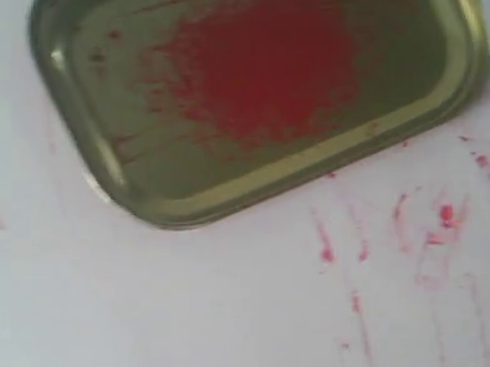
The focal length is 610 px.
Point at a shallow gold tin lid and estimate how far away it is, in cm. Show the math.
Location: (202, 106)
Edges: (62, 114), (452, 114)
Span in pixels = 452 - 62 = 390 px
Physical span: about 12.2 cm
Depth = focal length * physical span / span in pixels = 610 * 12.2 / 390 = 19.1 cm
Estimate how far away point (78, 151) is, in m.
0.18
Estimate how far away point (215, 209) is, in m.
0.19
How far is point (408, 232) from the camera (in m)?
0.20
